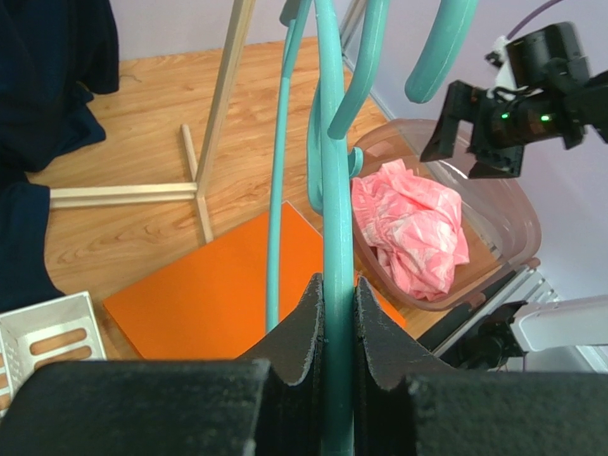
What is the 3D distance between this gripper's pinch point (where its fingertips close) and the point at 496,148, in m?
0.46

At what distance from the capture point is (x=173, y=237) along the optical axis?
64.4cm

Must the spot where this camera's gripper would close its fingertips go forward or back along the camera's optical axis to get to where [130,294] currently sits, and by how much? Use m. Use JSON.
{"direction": "forward", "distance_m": 0.404}

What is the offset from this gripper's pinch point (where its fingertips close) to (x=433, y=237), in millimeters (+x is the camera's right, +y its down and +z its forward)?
(211, -3, 547)

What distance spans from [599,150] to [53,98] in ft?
2.76

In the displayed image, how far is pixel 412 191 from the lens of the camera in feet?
2.55

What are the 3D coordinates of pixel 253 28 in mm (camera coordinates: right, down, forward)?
(-105, -425, 887)

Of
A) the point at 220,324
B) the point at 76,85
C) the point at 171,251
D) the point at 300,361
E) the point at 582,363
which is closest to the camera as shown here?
the point at 300,361

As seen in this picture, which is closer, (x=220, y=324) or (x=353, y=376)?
(x=353, y=376)

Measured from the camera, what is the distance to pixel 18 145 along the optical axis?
0.51 m

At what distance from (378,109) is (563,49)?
57.0 cm

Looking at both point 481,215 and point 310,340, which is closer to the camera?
point 310,340

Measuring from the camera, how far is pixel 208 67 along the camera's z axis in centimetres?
84.2

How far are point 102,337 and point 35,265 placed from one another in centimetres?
12.5

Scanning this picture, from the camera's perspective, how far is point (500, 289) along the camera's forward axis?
0.72 metres

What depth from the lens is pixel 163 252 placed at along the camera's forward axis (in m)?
0.63

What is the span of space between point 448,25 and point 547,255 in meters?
0.87

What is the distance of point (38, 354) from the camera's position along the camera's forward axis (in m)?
0.52

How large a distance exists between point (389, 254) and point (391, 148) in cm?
25.3

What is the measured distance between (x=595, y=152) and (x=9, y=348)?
2.951 ft

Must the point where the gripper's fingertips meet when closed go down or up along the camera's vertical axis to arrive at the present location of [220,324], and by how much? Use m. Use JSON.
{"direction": "down", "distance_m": 0.107}

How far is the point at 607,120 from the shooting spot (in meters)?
0.38

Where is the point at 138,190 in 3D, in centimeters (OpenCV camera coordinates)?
(-23.8, -5.4, 62.1)

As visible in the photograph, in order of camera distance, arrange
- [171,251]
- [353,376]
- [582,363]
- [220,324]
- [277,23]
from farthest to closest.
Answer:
[277,23]
[582,363]
[171,251]
[220,324]
[353,376]

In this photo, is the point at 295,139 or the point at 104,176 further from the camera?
the point at 295,139

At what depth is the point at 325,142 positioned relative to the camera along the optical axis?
0.14m

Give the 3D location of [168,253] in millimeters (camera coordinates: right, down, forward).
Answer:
(-199, 37, 629)
